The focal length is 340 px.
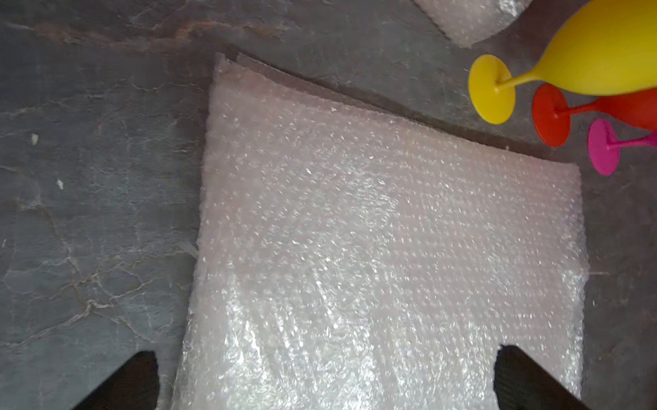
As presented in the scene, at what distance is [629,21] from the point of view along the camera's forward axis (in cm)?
23.4

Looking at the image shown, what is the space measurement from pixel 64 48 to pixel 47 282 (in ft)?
0.450

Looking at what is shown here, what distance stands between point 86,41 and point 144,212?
112mm

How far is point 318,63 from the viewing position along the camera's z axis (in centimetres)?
29.0

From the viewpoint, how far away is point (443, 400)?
1.019 ft

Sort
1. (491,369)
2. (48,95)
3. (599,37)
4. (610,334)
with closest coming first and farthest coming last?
(48,95)
(599,37)
(491,369)
(610,334)

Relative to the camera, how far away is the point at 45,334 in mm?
212

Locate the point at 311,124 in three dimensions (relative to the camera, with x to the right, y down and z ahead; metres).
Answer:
(-0.012, -0.056, 0.251)

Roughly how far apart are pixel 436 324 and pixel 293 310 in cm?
13.3

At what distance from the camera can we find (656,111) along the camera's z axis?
314 millimetres

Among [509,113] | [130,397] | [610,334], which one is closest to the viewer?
[130,397]

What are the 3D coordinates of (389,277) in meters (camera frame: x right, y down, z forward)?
(0.049, 0.053, 0.284)

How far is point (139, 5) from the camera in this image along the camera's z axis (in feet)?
0.754

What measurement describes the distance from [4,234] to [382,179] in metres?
0.249

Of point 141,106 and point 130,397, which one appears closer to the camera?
point 130,397

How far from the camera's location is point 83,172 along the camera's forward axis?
0.716 ft

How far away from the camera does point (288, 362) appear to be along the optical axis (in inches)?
9.81

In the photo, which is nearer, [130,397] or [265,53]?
[130,397]

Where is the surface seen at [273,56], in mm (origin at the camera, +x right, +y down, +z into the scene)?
(-45, -114, 272)

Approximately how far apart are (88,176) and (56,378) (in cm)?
11.4

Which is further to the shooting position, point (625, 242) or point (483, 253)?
point (625, 242)

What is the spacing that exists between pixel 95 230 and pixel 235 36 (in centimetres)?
16.2

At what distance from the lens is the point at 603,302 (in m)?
0.471
